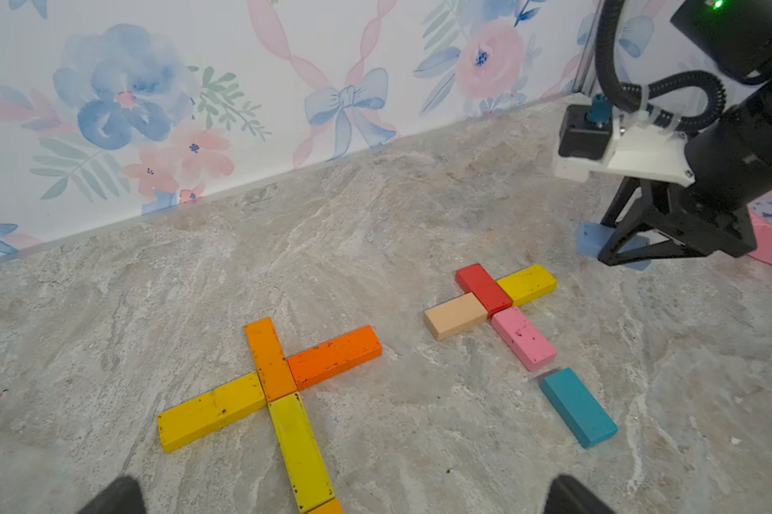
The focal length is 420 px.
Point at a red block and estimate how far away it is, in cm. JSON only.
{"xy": [474, 280], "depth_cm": 46.3}
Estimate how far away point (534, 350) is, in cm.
39.9
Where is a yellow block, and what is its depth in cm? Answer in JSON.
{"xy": [215, 410], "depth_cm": 36.5}
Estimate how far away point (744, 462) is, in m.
0.338
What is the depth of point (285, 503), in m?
0.326
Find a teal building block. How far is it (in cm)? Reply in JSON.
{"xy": [566, 391], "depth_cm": 36.9}
